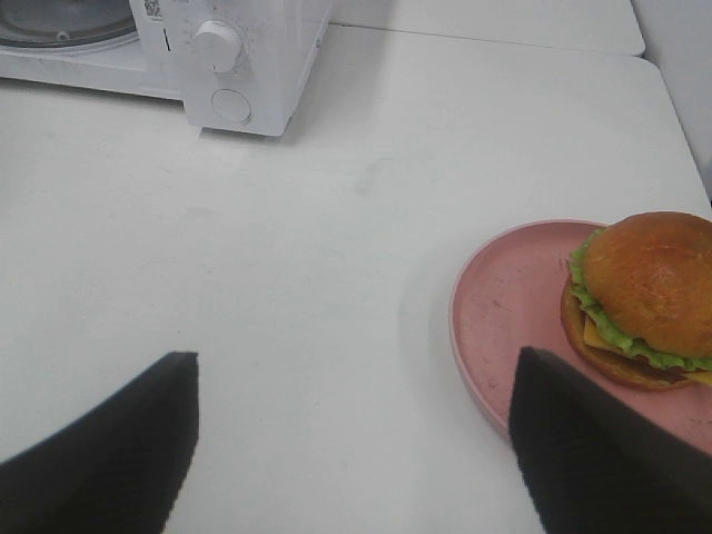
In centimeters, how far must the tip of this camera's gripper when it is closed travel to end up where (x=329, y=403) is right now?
26.1

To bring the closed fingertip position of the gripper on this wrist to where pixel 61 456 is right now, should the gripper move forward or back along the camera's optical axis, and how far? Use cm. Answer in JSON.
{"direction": "back", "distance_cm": 4.4}

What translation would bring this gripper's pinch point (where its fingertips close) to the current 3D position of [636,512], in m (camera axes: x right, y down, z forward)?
(0.037, 0.004, -0.046)

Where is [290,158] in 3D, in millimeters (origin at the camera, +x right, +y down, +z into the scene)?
(-62, -82, 522)

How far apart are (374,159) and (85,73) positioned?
0.269m

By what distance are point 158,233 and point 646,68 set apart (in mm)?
560

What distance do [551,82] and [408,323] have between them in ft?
1.171

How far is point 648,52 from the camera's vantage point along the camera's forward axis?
674 mm

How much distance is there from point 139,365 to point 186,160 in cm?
20.8

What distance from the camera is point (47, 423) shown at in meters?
0.358

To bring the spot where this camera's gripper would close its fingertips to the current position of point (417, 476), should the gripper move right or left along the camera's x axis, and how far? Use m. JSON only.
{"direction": "right", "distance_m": 0.037}

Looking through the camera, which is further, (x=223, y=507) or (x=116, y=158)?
(x=116, y=158)

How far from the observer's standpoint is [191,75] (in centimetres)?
47.8

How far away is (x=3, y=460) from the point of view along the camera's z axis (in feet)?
1.124

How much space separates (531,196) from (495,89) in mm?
161

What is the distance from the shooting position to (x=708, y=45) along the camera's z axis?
0.550 metres

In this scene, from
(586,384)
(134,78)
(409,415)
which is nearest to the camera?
(586,384)

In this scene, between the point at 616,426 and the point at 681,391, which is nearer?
the point at 616,426

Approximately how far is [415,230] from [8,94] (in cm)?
43.8

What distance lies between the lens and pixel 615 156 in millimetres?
539

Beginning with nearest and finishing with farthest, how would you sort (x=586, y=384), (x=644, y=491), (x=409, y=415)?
1. (x=644, y=491)
2. (x=586, y=384)
3. (x=409, y=415)

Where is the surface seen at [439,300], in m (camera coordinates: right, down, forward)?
(0.064, 0.042, 0.426)

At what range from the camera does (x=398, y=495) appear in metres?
0.335

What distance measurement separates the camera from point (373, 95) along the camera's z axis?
23.23 inches

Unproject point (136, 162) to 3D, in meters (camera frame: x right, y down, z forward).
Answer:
(-0.202, -0.076, 0.512)

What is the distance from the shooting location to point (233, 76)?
47.2 cm

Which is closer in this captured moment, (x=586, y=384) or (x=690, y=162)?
(x=586, y=384)
